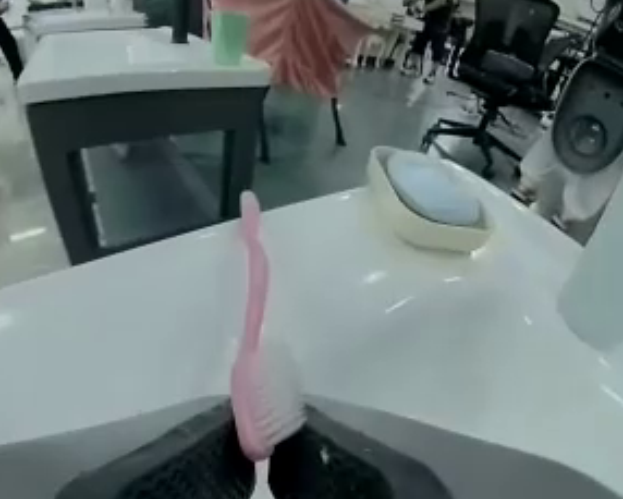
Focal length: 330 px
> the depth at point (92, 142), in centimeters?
Approximately 42.0 centimeters.
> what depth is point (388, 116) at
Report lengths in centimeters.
214.3 centimeters from the camera.
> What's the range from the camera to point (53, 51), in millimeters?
Depth: 489 millimeters.
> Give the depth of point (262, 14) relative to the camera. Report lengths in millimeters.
The depth is 939 millimeters.
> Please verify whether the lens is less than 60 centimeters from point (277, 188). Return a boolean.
False
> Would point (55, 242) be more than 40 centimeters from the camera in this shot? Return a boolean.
True
